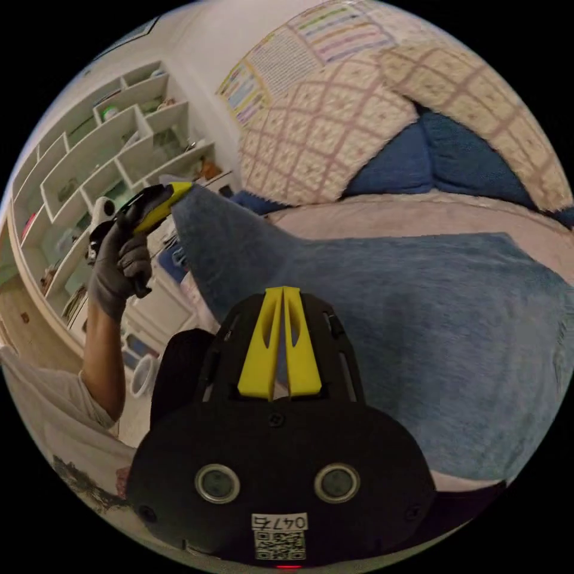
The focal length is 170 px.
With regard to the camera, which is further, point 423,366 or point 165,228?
point 165,228

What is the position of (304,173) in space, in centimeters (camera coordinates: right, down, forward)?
(10.7, -68.8, 83.8)

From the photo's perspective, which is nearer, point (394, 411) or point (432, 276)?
point (394, 411)

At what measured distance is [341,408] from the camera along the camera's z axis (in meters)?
0.049

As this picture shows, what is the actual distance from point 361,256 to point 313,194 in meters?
0.656

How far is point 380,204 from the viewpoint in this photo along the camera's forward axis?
60.8 cm

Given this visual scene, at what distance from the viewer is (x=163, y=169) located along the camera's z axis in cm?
135.0

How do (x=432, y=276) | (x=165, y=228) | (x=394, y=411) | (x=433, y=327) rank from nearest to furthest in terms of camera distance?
(x=394, y=411) → (x=433, y=327) → (x=432, y=276) → (x=165, y=228)

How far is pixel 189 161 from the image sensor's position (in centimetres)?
168.3

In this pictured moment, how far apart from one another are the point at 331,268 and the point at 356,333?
0.709 feet

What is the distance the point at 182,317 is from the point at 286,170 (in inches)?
77.22

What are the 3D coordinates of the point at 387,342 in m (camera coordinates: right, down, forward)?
(0.176, 0.087, 0.253)

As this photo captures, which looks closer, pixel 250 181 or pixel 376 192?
pixel 376 192

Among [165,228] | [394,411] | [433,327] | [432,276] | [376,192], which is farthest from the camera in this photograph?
[165,228]

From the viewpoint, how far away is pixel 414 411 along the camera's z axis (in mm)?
160

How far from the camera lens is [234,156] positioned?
1.611 m

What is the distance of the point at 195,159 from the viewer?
5.744ft

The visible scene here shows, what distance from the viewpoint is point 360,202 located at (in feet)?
2.279

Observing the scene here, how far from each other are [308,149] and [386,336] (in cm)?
99.6

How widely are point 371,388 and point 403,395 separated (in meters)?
0.052

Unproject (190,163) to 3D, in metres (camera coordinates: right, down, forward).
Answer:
(-1.369, -1.839, 1.777)

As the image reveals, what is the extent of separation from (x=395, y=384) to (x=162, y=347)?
7.991 ft

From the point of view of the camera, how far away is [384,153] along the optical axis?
1.714ft
